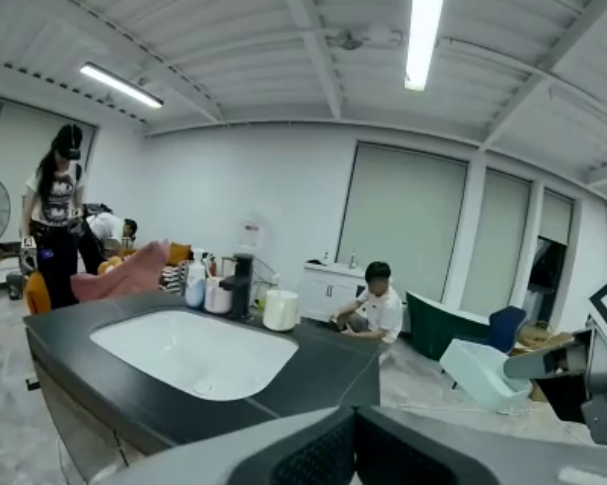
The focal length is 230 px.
* **viewer distance to the point at <365, 155>:** 10.5 feet
* **range to the point at <437, 306>:** 7.2 feet
* **distance from camera to the point at <181, 403>:** 0.8 feet
* **the point at <461, 140> depth:** 8.3 feet
* **the point at <388, 256> camera depth:** 9.7 feet
